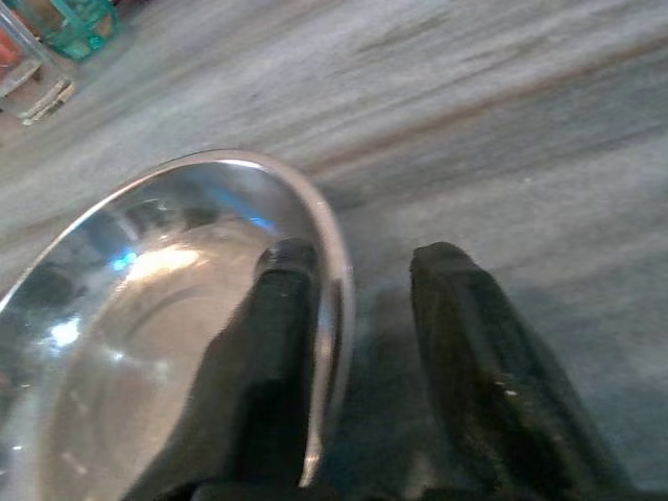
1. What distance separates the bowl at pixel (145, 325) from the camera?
Its depth is about 17.1 centimeters.
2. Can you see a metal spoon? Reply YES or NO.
NO
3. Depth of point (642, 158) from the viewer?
That's 11.0 centimeters.
